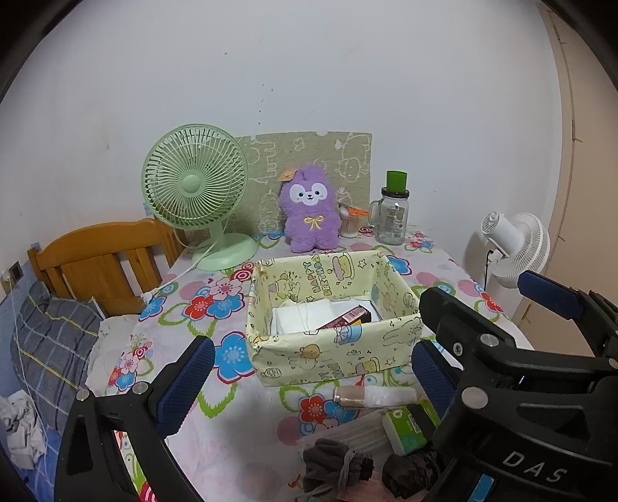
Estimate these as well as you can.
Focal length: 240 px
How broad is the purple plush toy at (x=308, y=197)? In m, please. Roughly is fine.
0.12 m
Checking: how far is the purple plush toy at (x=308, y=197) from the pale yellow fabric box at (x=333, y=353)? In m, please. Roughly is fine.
0.41 m
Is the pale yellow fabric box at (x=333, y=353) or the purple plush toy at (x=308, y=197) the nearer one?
The pale yellow fabric box
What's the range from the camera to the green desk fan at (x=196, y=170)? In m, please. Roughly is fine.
0.36 m
